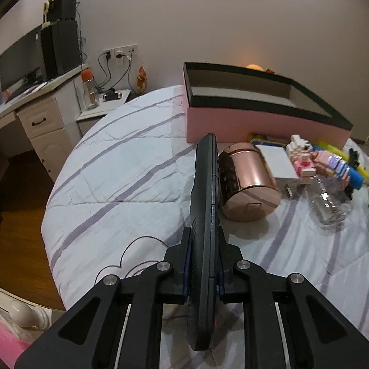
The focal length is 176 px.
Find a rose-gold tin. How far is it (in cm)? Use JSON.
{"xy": [247, 184], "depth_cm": 11.5}
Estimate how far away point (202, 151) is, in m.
0.135
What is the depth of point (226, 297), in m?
0.062
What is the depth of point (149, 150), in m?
0.188
